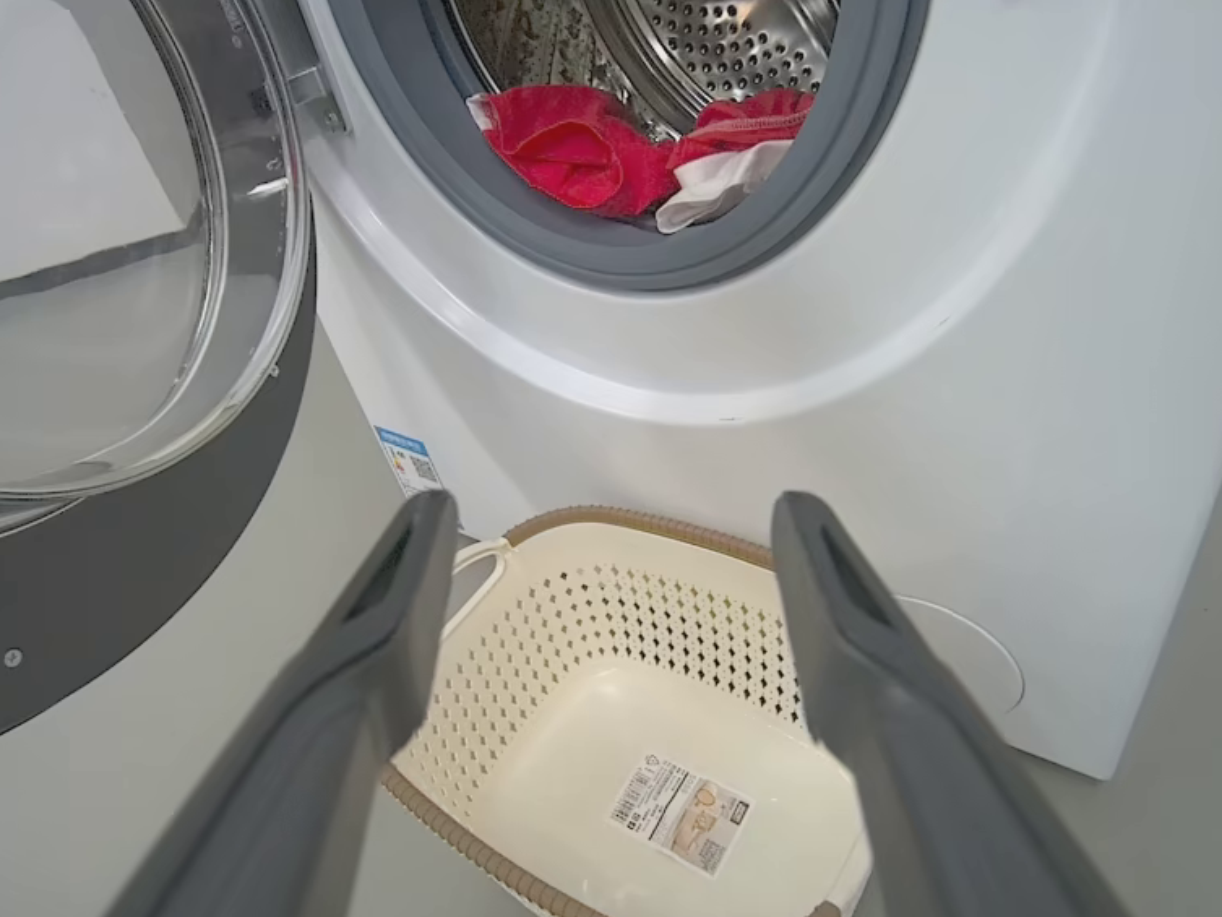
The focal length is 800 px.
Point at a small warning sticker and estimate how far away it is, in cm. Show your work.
Location: (679, 810)
Endpoints: (626, 785), (734, 840)
Size in the image = sqrt((734 - 626)**2 + (840 - 785)**2) = 121 px
Actual size ~ 8.1 cm
Distance = focal length * actual size / size in the image = 800 * 8.1 / 121 = 53.6 cm
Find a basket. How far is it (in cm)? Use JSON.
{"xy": [614, 765], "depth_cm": 57.3}
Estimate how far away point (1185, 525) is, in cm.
33.8
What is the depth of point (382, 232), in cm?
56.3
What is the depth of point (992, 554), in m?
0.409
